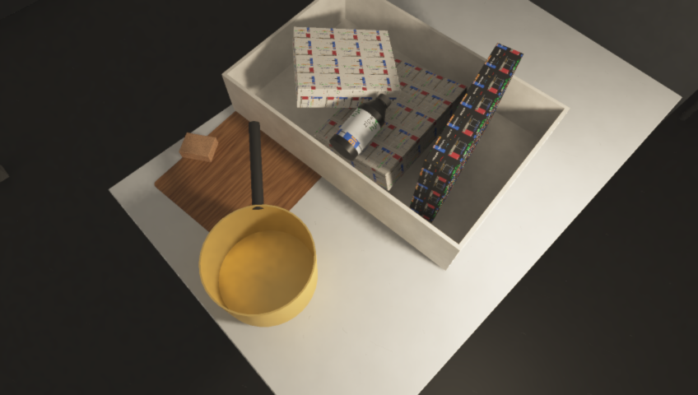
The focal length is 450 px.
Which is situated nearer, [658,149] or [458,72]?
[458,72]

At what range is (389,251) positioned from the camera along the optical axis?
2.936ft

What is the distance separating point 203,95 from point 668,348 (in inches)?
80.28

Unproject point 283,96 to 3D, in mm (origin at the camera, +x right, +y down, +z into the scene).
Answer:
(-155, -239, 1056)

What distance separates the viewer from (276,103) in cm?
104.7

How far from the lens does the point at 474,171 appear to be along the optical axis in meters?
0.973

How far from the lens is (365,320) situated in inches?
32.85

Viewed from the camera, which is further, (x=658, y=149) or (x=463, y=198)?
(x=658, y=149)

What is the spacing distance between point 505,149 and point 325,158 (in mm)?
416

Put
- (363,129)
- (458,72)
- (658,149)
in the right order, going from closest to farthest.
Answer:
(363,129) < (458,72) < (658,149)

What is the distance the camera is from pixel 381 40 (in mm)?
976

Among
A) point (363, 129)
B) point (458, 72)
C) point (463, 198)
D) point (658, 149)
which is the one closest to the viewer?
point (363, 129)

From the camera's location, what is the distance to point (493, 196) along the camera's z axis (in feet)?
3.106

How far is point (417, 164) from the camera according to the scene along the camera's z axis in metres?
0.979

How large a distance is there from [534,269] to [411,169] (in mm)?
923

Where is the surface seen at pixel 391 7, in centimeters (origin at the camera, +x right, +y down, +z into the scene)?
(9.8, -43.9, 103.1)

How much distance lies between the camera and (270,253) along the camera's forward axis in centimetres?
88.4

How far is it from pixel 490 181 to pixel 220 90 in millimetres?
1421

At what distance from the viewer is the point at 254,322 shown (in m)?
0.784

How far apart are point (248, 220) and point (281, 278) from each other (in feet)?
0.423

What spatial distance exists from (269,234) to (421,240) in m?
0.304

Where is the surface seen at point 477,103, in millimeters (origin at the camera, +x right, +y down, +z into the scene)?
(231, -169, 798)
